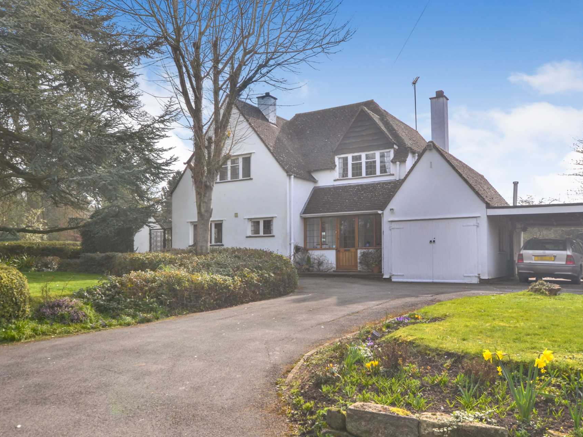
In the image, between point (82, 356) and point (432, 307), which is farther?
point (432, 307)

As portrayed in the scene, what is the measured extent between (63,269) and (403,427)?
1893cm

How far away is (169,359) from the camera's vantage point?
21.1 feet

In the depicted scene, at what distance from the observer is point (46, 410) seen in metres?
4.66

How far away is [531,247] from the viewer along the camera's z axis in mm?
17390

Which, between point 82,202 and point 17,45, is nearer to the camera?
point 17,45

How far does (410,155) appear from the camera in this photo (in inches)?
903

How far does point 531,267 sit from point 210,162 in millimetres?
12117

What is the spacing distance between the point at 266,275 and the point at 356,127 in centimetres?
1280

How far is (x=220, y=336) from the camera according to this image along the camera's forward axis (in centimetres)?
784

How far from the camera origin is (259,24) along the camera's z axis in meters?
14.6

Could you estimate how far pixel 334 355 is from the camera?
19.7 ft

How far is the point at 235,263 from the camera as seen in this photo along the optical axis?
45.4ft

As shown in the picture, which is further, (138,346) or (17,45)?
(17,45)

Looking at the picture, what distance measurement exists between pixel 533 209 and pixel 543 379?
13.9 m

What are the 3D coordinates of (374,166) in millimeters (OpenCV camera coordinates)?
(4130, -2604, 23492)

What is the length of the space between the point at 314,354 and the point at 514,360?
2586 millimetres

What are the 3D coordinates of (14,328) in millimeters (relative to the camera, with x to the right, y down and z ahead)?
(-4677, 1856, 7958)

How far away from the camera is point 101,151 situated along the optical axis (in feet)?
47.6

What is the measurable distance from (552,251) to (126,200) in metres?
14.9

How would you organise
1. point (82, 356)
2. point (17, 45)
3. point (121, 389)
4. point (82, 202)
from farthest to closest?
point (82, 202) → point (17, 45) → point (82, 356) → point (121, 389)

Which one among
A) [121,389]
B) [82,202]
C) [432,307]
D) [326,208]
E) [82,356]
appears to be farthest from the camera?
[326,208]

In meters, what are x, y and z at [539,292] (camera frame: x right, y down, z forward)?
(5.98, 1.78, 11.33)
